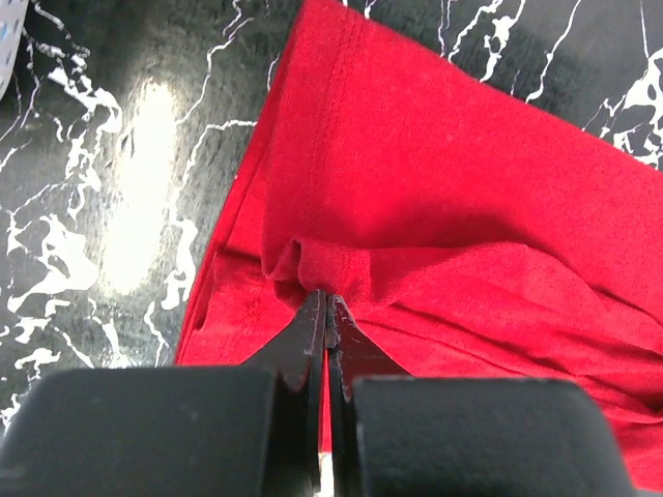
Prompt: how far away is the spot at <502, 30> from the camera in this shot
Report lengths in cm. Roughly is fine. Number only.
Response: 18

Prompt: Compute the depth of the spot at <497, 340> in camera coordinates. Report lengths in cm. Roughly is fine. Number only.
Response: 25

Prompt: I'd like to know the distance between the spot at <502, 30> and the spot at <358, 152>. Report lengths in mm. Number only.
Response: 85

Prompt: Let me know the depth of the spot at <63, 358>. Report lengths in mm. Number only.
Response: 219

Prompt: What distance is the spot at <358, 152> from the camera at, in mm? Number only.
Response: 198

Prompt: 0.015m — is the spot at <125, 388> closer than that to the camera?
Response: no

